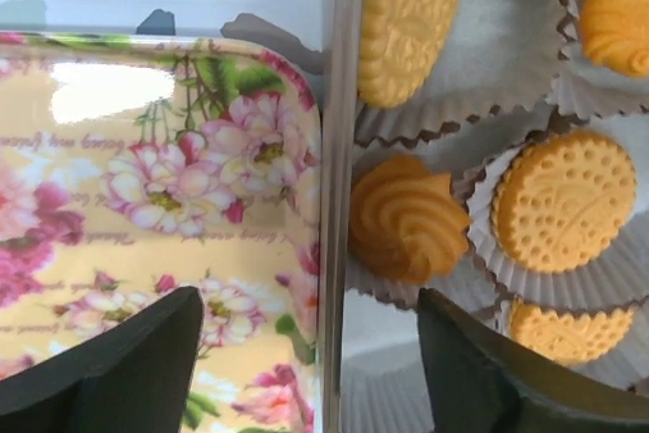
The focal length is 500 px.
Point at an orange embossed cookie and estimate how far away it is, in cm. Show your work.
Pixel: (563, 201)
Opposite edges: (525, 264), (602, 135)
Size in pixels = √((602 − 525)² + (264 − 135)²) = 150 px
Physical size ≈ 4.6 cm
Distance = focal length × physical size / size in pixels = 500 × 4.6 / 150 = 15.3 cm
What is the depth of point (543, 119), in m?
0.147
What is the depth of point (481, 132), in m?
0.148
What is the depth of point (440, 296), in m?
0.134
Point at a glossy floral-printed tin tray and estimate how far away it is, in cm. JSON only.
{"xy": [109, 90], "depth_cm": 14.2}
